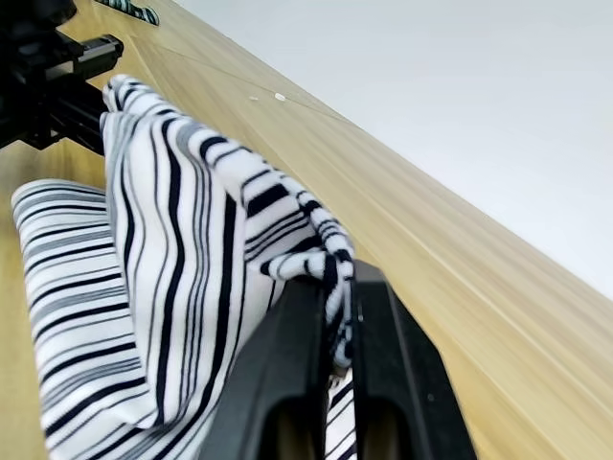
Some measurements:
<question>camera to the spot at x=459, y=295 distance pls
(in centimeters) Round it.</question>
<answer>It's 33 centimeters away.</answer>
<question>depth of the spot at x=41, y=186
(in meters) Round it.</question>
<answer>0.19 meters, roughly.</answer>
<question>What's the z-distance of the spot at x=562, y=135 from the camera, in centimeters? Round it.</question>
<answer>That's 49 centimeters.</answer>
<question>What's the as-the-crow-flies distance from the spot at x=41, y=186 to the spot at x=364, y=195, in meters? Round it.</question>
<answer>Approximately 0.37 meters.</answer>
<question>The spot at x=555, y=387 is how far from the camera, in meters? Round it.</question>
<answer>I'd say 0.27 meters.</answer>
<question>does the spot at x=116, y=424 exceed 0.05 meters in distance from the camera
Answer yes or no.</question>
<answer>Yes</answer>
